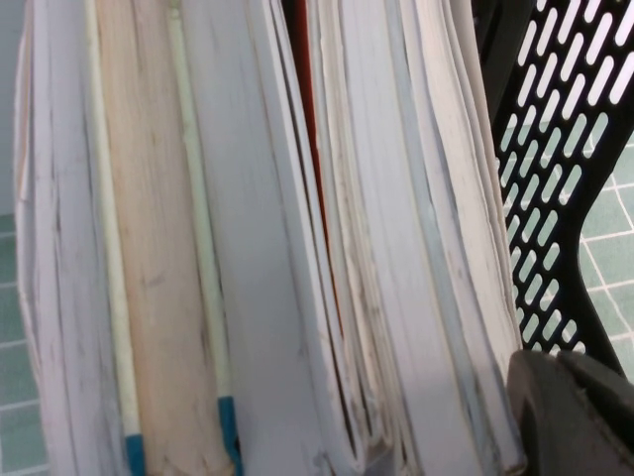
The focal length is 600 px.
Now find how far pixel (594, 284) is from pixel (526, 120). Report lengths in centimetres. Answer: ~18.5 centimetres
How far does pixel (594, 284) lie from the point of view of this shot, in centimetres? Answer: ~50.2 centimetres
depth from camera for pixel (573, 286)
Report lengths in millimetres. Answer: ~372 millimetres
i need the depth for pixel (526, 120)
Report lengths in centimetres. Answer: ~39.0 centimetres
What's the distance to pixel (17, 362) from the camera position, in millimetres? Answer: ~401 millimetres
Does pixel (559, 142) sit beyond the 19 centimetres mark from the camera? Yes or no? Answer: Yes
